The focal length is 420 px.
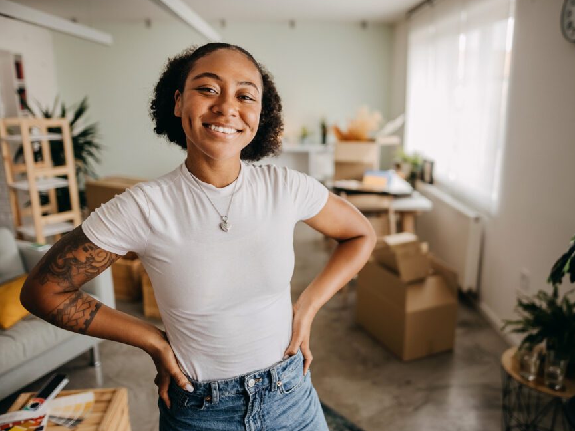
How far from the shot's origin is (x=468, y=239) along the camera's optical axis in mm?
3242

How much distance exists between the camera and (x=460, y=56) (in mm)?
3815

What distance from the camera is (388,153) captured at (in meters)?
6.36

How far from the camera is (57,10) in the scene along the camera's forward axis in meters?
5.66

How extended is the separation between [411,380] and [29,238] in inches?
152

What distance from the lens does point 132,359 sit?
2.77 meters

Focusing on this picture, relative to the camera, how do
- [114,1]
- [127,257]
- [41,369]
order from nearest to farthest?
[41,369], [127,257], [114,1]

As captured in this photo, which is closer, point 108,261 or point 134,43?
point 108,261

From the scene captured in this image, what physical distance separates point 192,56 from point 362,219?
1.94ft

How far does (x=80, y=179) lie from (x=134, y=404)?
426 centimetres

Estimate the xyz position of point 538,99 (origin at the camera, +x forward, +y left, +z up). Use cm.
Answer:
(251, -152, 70)

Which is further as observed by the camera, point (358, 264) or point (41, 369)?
point (41, 369)

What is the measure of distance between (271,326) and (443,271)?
2071 millimetres

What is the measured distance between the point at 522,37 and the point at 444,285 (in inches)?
66.2

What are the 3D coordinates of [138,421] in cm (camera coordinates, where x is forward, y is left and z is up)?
(222, 77, -106)

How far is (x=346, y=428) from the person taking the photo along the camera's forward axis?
6.90ft

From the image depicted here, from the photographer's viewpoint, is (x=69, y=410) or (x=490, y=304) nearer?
(x=69, y=410)

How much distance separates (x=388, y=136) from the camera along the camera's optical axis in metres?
6.10

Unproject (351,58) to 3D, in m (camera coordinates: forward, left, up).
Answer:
(6.26, -0.96, 2.33)

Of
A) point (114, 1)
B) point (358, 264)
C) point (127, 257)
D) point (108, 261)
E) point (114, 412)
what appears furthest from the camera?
point (114, 1)

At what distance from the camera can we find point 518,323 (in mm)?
1948

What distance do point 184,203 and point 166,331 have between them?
0.31m

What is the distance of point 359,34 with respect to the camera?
20.2ft
